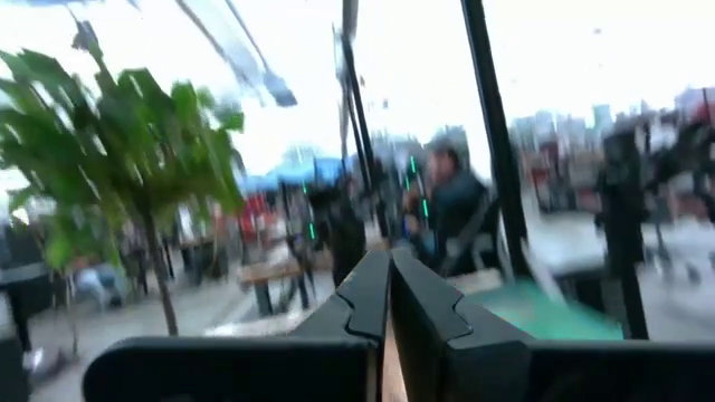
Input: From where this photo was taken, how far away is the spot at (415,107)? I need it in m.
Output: 3.179 metres.
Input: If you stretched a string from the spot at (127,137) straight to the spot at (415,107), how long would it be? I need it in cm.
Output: 305.1 centimetres.
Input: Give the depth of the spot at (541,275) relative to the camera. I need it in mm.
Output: 723 millimetres.
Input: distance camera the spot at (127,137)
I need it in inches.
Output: 12.3 inches.
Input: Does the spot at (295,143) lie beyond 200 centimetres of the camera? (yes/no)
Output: Yes.
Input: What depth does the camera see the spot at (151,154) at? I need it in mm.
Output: 326 millimetres.
